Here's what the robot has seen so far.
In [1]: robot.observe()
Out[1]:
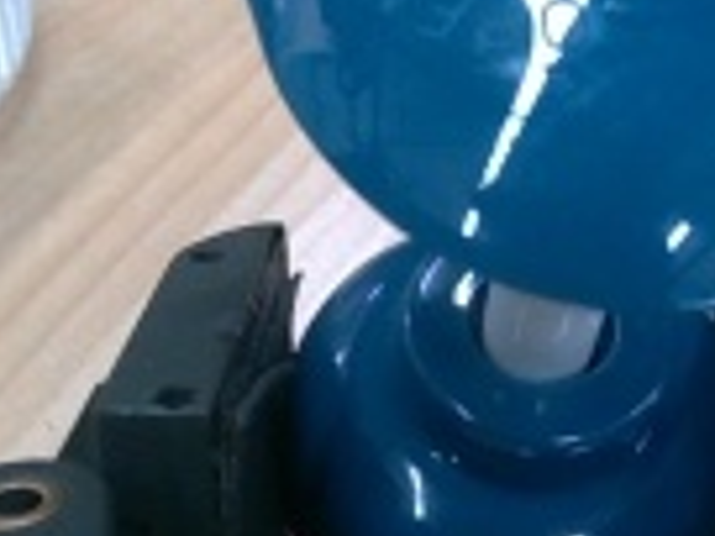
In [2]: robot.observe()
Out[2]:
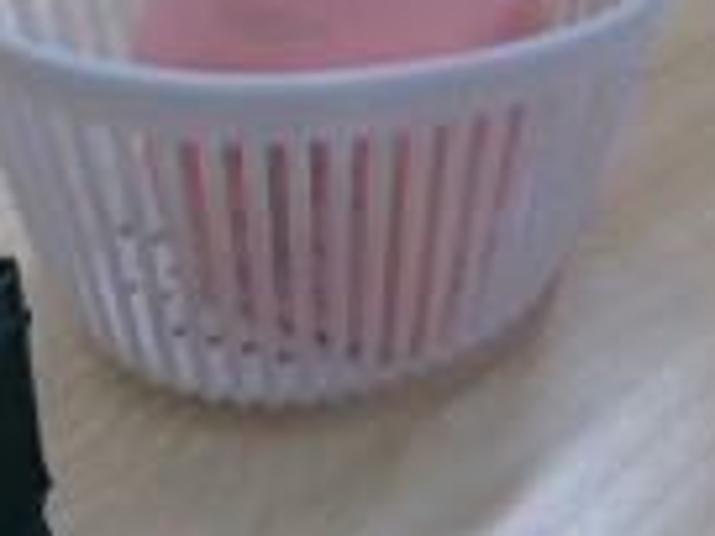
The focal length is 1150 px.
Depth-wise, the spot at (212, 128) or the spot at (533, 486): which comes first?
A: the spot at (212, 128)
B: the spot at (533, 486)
A: the spot at (212, 128)
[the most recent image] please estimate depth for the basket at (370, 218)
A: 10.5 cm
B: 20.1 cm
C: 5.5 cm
B: 20.1 cm
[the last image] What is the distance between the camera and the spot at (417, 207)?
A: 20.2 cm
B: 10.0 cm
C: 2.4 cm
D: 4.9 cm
A: 20.2 cm
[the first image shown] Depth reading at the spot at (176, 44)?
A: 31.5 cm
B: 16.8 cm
A: 31.5 cm
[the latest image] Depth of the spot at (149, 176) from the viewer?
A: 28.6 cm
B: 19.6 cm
B: 19.6 cm
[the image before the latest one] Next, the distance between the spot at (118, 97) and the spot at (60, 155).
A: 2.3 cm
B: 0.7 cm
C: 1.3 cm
A: 2.3 cm
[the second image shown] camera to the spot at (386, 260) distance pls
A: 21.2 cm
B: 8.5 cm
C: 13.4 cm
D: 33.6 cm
A: 21.2 cm
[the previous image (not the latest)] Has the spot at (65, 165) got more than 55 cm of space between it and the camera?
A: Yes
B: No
B: No
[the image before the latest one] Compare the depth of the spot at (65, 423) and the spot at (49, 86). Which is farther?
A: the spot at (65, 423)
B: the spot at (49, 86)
B: the spot at (49, 86)
